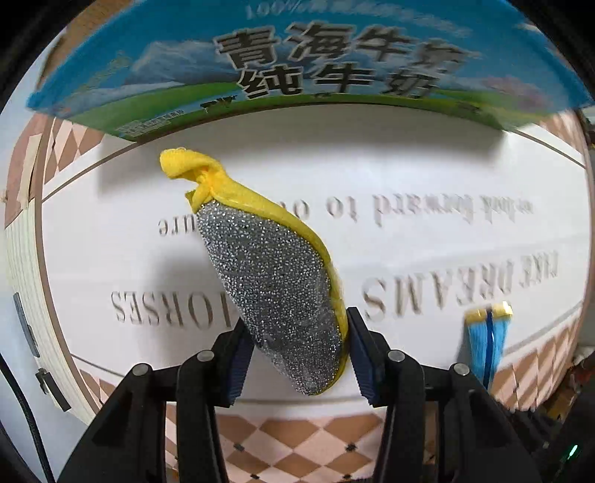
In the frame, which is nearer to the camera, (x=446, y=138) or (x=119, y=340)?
(x=446, y=138)

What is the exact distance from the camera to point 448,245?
12.4 centimetres

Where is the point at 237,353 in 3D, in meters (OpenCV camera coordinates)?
(-0.023, 0.039, 0.079)

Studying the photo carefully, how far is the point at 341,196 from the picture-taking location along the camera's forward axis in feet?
0.404

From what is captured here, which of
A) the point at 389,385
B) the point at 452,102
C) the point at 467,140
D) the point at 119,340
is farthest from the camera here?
the point at 119,340

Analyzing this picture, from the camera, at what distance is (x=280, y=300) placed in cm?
8.4

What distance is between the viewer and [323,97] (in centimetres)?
10.8

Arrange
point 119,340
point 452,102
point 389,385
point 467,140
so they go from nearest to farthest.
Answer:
point 389,385 → point 452,102 → point 467,140 → point 119,340

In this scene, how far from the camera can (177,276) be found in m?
0.134

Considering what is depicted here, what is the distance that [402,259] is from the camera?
0.414 ft

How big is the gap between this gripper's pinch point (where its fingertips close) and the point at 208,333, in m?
0.064

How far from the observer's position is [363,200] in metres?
0.123

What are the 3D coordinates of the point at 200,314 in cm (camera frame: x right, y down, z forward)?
(-6.5, 4.2, 13.6)

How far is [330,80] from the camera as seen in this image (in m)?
0.086

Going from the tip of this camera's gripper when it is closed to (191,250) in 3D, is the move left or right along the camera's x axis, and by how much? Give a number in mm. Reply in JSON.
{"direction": "left", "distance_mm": 66}

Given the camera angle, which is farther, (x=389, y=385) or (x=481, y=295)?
(x=481, y=295)

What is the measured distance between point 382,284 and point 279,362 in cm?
7.4

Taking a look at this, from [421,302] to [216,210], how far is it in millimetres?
130

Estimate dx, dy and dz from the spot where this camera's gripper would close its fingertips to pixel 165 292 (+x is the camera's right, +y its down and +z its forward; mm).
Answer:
(-91, -7, 5)

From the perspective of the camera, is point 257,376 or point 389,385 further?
point 257,376

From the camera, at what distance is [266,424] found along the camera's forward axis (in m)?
0.148

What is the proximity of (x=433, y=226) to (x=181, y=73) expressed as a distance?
15.5cm

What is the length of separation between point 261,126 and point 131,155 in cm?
10.3

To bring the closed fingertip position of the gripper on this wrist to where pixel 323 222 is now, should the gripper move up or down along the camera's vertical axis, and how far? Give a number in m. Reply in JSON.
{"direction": "up", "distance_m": 0.051}

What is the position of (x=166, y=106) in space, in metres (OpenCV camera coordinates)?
(-0.070, -0.077, 0.088)

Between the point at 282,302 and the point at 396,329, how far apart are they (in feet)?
0.294

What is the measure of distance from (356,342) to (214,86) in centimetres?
13.3
